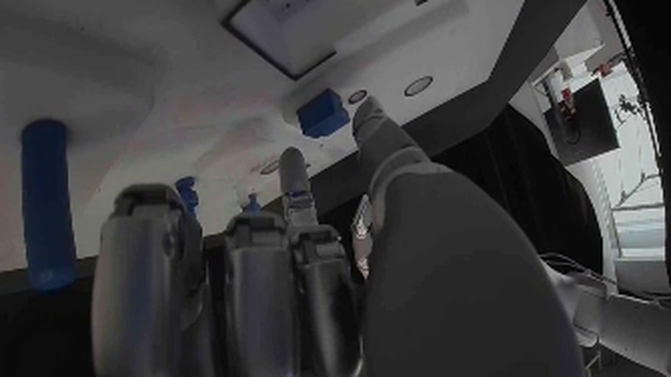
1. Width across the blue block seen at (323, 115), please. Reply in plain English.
The blue block seen at (323, 115): about 2.5 centimeters.
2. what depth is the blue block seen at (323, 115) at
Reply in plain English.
I'd estimate 14.1 centimeters.
